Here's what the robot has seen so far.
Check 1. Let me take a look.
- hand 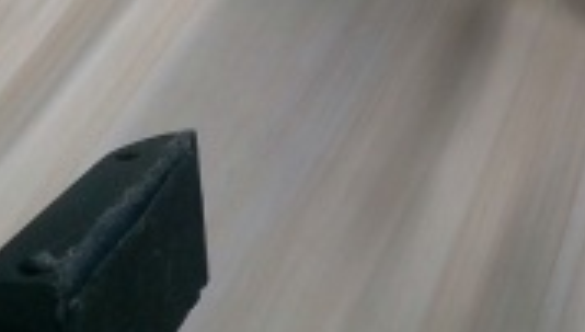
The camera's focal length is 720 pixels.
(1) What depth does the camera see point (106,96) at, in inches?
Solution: about 7.0 in
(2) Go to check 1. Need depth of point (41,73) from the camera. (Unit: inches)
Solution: about 7.1 in
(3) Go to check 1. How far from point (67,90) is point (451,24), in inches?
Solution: about 3.8 in
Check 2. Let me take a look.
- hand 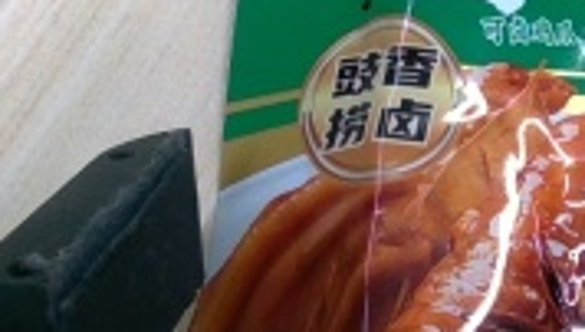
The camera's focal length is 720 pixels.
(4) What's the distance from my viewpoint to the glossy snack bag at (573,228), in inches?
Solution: about 3.6 in
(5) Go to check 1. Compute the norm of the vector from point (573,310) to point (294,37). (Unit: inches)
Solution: about 3.7 in
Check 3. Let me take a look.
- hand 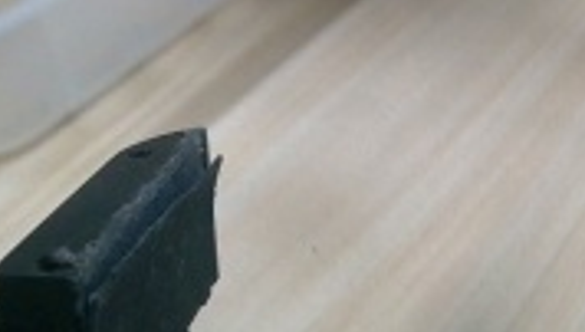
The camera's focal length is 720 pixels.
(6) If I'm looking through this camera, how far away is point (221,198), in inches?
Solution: about 7.8 in
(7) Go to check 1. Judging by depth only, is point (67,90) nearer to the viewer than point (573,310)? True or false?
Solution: false
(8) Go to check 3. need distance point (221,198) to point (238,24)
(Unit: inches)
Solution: about 2.6 in
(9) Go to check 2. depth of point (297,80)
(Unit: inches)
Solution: about 4.4 in
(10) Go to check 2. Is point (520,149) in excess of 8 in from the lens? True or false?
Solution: false
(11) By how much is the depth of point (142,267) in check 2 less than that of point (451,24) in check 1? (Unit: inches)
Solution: 4.0 in
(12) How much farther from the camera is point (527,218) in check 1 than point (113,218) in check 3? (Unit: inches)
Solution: 3.1 in
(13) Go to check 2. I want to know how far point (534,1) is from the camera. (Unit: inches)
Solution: about 4.2 in
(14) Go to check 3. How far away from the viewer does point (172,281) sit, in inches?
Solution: about 3.3 in
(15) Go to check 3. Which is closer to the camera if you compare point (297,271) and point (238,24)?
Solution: point (297,271)
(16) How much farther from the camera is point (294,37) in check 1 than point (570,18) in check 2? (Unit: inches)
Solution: 3.1 in
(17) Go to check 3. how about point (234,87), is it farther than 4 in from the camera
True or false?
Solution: true
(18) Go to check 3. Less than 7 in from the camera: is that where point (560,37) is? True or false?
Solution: false
